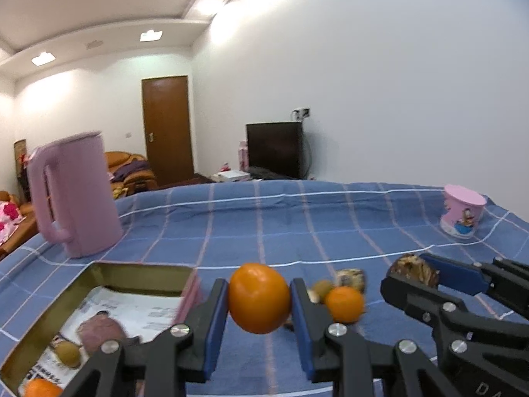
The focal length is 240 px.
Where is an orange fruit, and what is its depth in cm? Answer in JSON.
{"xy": [260, 297], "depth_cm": 10.8}
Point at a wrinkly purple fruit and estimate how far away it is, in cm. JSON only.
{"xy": [99, 329], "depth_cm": 14.4}
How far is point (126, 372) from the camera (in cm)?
6.1
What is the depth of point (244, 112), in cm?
241.2
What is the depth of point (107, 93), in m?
2.996
